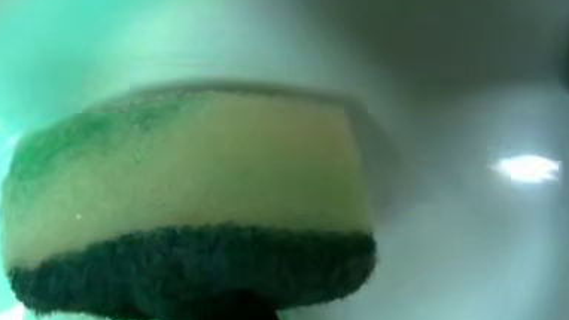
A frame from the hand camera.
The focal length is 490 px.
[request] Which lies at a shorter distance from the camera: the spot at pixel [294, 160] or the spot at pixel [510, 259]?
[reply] the spot at pixel [294, 160]
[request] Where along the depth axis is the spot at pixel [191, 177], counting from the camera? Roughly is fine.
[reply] roughly 3 inches
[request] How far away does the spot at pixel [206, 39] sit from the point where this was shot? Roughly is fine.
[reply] roughly 3 inches
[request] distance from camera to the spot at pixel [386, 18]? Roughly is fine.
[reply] roughly 3 inches
